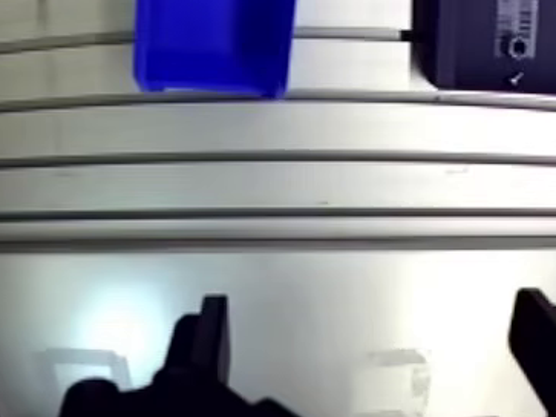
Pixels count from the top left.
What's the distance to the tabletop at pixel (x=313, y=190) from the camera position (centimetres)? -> 48.6 cm
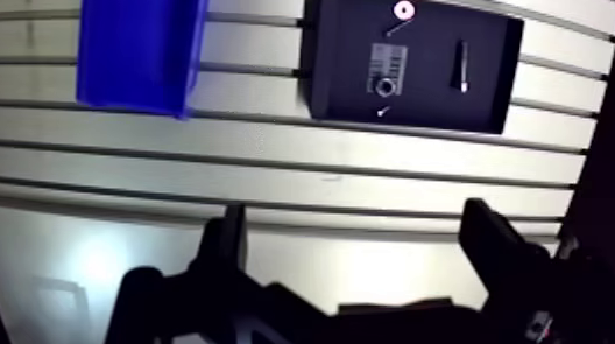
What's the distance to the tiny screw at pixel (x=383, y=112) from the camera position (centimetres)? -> 45.1 cm
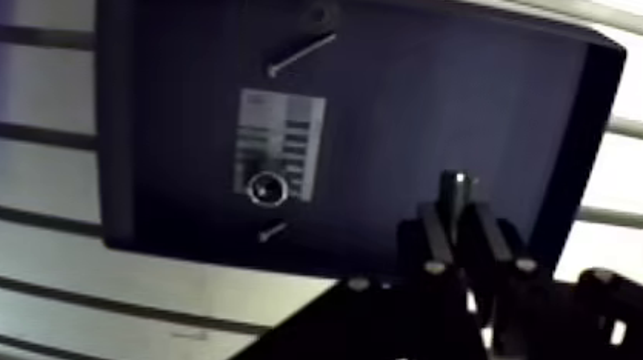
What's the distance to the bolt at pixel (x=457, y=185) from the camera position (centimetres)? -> 17.6 cm
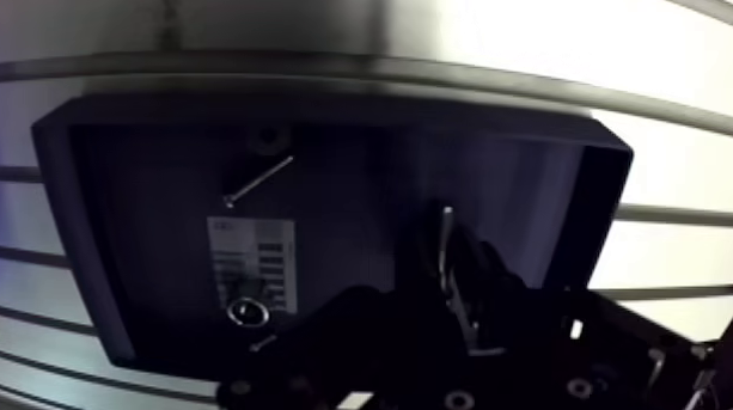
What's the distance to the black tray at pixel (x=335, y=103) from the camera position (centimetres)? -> 14.7 cm
